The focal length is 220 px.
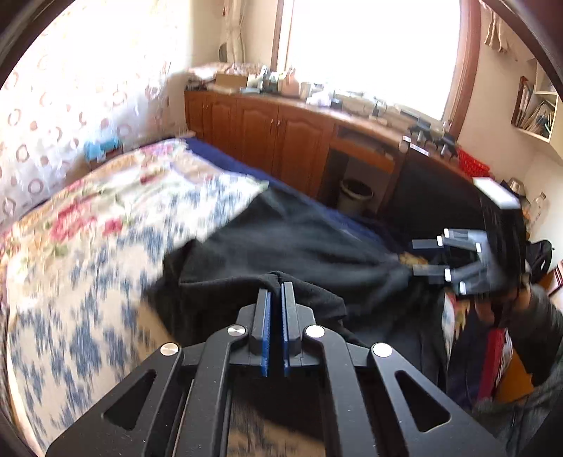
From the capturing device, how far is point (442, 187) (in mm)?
528

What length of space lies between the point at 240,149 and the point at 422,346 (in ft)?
5.570

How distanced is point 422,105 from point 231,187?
4.910ft

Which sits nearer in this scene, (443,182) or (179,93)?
(443,182)

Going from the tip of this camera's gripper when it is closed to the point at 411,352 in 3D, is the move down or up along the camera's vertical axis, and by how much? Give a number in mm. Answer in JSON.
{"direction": "down", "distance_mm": 79}

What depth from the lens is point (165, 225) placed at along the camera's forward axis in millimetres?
282

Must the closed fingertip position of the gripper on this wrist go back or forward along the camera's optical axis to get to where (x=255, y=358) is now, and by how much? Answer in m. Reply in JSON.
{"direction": "back", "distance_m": 0.067}

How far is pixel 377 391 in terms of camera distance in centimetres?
4.7

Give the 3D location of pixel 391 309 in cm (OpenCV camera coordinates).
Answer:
(11.6, 7.4, 18.8)

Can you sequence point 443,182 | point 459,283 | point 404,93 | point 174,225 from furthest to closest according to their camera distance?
point 404,93, point 443,182, point 174,225, point 459,283

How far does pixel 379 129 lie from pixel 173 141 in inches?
49.36

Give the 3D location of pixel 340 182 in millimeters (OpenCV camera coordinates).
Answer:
(472, -391, 1510)

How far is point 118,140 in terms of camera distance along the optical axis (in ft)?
4.224

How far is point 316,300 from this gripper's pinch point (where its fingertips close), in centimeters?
4.5

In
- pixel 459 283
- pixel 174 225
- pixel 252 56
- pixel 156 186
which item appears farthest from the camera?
pixel 252 56

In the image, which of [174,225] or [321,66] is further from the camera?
[321,66]

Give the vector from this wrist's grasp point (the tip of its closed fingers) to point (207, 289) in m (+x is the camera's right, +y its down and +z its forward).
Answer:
(-0.049, 0.003, 0.016)

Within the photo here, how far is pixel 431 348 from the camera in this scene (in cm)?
15.8

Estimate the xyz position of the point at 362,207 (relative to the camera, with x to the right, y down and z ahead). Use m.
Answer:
(0.622, -0.208, 1.478)

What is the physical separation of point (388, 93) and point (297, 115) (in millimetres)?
720

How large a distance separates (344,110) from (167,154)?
1154 mm

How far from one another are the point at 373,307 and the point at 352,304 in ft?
0.077

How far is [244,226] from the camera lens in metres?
0.279

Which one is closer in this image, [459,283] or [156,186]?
[459,283]

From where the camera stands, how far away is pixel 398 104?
3.630 ft

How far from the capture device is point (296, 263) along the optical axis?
230mm

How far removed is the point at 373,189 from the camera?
154.3 centimetres
